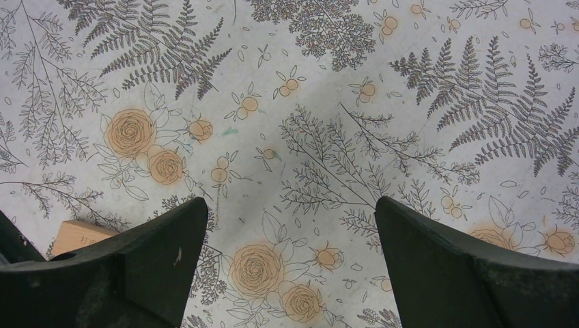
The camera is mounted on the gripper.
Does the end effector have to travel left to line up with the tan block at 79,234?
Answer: Yes.
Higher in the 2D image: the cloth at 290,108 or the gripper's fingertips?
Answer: In the 2D image, the cloth at 290,108 appears higher than the gripper's fingertips.
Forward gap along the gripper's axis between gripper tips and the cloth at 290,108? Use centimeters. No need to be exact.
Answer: In the gripper's forward direction, the gap from the tips to the cloth at 290,108 measures 10 cm.
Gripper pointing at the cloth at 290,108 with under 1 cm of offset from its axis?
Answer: No.
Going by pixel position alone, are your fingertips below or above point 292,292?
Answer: The fingertips appear above point 292,292 in the photo.
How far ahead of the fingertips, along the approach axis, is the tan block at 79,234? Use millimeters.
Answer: To be level with the tan block at 79,234, the gripper must still advance 17 mm.
